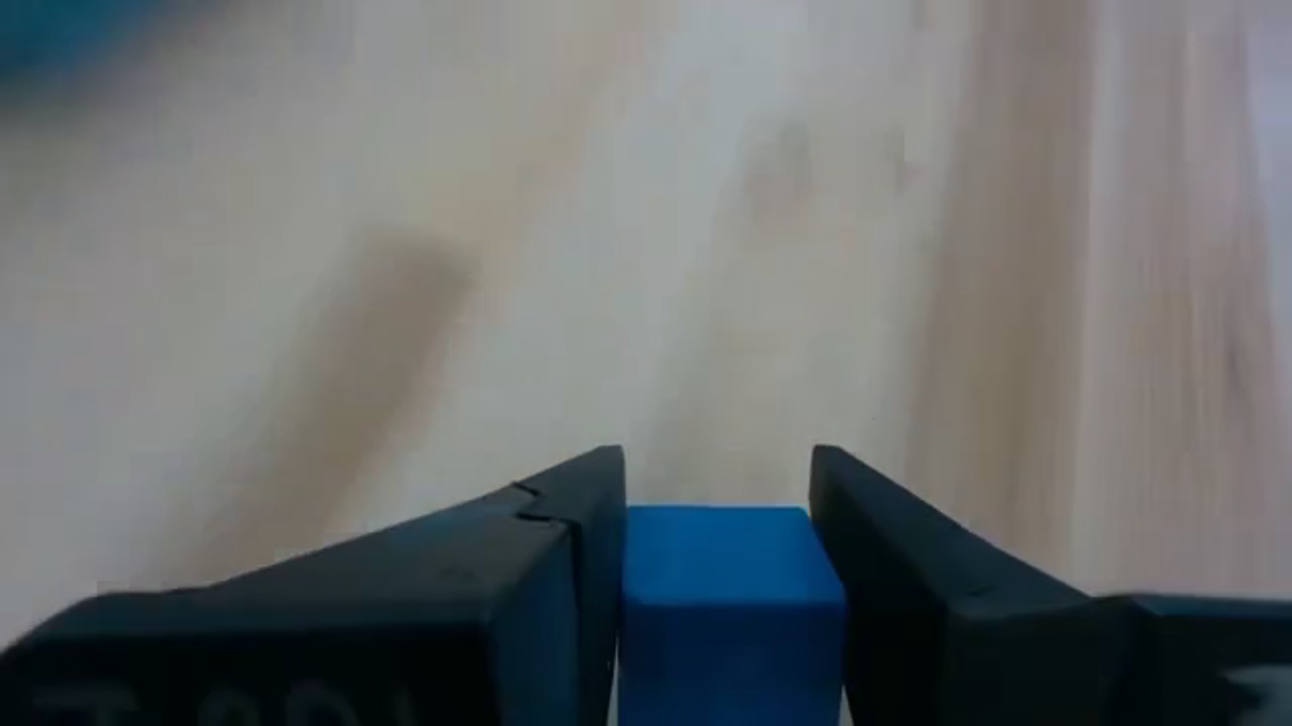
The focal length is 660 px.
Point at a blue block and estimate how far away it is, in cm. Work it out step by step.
Pixel: (733, 591)
Edges: (622, 616), (844, 616)
Size in pixels = 844 − 622 = 222 px
Physical size ≈ 2.7 cm
Distance from the camera = focal length × physical size ÷ size in pixels = 660 × 2.7 ÷ 222 = 8.0 cm
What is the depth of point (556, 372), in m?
0.141
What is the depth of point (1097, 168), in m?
0.176
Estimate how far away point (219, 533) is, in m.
0.122
